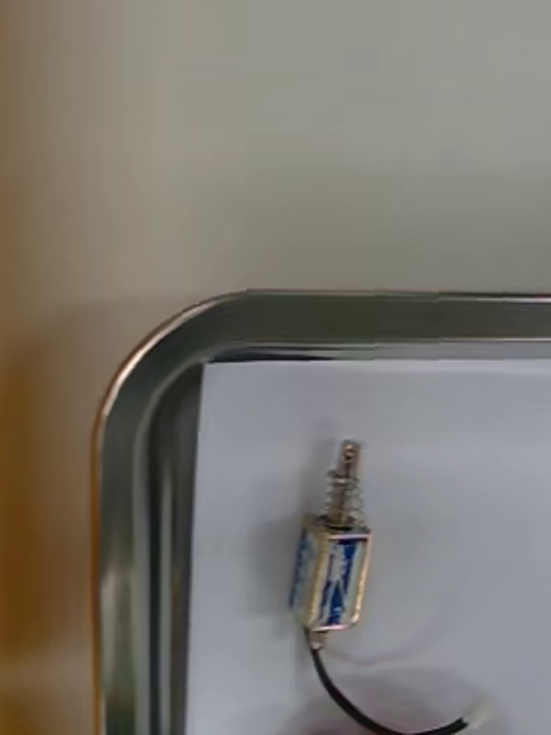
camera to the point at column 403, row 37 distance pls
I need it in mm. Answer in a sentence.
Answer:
That's 208 mm.
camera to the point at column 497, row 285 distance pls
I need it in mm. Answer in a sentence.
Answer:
That's 230 mm.
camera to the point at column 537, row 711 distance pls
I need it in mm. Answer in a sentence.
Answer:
That's 268 mm.
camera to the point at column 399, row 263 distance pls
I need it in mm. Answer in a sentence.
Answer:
That's 221 mm.
